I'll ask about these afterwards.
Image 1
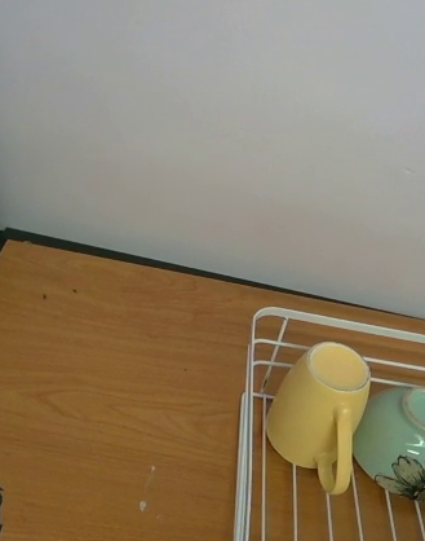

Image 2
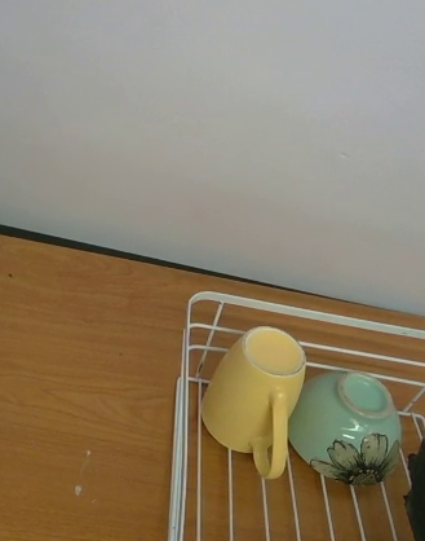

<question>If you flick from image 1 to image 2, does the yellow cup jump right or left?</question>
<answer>left</answer>
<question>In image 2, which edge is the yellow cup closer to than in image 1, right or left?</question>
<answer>left</answer>
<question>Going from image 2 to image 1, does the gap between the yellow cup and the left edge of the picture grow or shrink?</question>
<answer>grow</answer>
